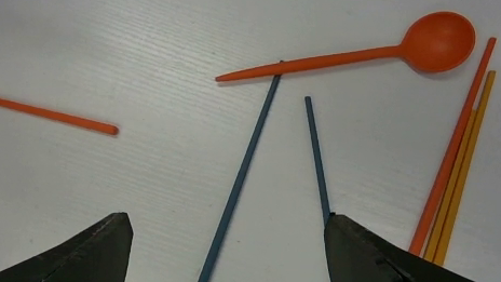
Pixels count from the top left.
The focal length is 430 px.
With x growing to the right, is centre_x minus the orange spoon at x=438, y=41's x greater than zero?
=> no
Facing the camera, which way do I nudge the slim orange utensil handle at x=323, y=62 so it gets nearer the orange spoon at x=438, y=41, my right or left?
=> left
